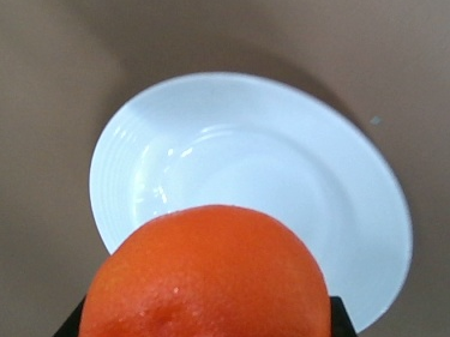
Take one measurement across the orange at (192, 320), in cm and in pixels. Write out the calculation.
Actual size ≈ 6.7 cm
Edges: (81, 320), (329, 320)
Size in the image = 329 - 81 = 248 px
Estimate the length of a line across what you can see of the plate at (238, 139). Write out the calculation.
Actual size ≈ 20.3 cm
Edges: (99, 137), (411, 235)
Size in the image = sqrt((411 - 99)^2 + (235 - 137)^2) = 327 px
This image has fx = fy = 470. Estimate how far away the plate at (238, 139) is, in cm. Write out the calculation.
Depth = focal length * actual size / size in the image = 470 * 20.3 / 327 = 29.2 cm
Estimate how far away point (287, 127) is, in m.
0.270
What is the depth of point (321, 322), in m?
0.126
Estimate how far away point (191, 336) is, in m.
0.113
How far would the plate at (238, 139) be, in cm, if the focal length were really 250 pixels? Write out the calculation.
Depth = focal length * actual size / size in the image = 250 * 20.3 / 327 = 15.5 cm
